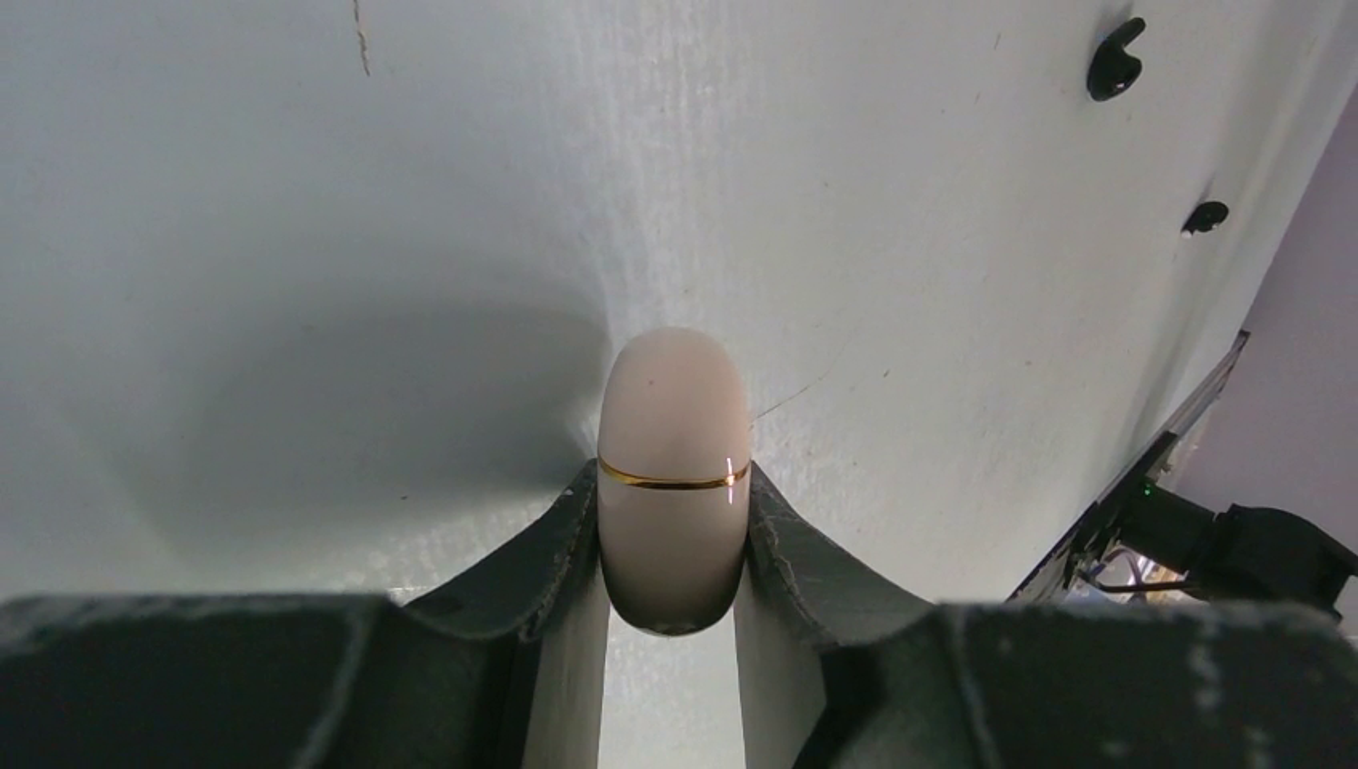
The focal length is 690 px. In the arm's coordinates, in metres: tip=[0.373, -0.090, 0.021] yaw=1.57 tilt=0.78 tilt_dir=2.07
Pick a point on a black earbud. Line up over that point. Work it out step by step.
Black earbud: at (1115, 68)
Where the gripper would land: (640, 447)
Offset right in the image ≈ 0.197 m
Offset up in the image ≈ 0.068 m
Image right, in the arm's axes = (cos(yaw), sin(yaw)) = (cos(1.57), sin(1.57)) = (0.001, 1.000)
Image up, in the arm's axes = (-sin(yaw), cos(yaw)) = (-1.000, 0.001)
Move = offset right × image right + offset up × image up = 0.197 × (0.001, 1.000) + 0.068 × (-1.000, 0.001) = (-0.068, 0.197) m
Goal = tip + move = (0.373, -0.090) + (-0.068, 0.197) = (0.305, 0.107) m
Distance to move = √((-0.068)² + 0.197²) = 0.208 m
Lined up before moving (within 0.02 m)? 0.208 ≥ 0.02, so no
